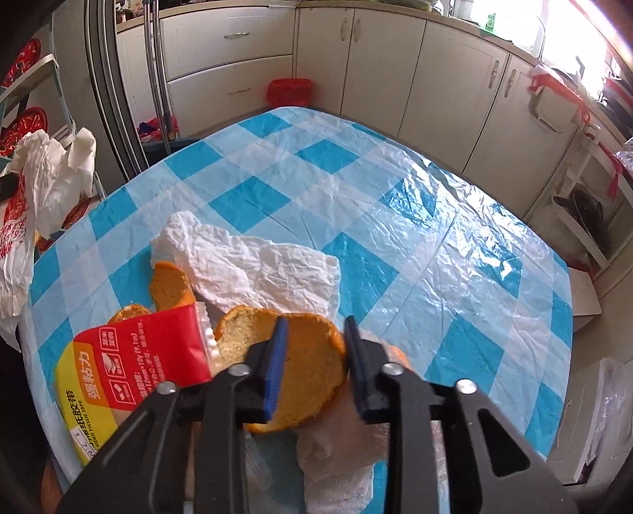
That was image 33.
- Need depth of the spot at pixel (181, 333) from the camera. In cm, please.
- about 9.3 centimetres
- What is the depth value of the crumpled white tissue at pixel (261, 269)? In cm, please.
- about 16.0 centimetres
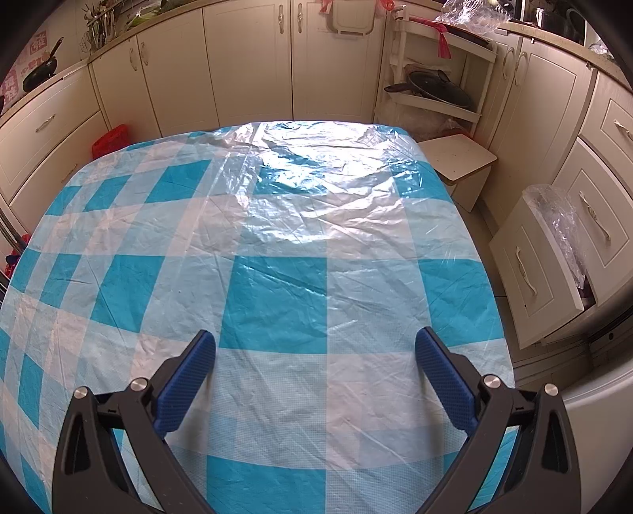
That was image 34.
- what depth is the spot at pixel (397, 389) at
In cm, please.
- about 9.9 centimetres
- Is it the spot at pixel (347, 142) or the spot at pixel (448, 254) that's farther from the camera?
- the spot at pixel (347, 142)
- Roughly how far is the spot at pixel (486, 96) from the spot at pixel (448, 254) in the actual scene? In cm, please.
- about 92.7 centimetres
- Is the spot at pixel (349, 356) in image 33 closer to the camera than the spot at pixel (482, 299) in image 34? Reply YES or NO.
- YES
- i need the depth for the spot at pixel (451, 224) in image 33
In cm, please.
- about 21.0 centimetres
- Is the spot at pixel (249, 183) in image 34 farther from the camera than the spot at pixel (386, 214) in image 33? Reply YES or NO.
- NO
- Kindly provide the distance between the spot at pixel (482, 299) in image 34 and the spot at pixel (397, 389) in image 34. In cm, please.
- about 7.8 centimetres
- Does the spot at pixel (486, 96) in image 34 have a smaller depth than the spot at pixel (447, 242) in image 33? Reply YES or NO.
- NO
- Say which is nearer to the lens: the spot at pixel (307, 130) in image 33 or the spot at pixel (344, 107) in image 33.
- the spot at pixel (307, 130) in image 33
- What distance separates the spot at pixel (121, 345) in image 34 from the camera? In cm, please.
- about 10.6 centimetres
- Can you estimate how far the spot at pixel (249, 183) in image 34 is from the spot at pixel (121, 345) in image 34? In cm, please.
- about 15.1 centimetres
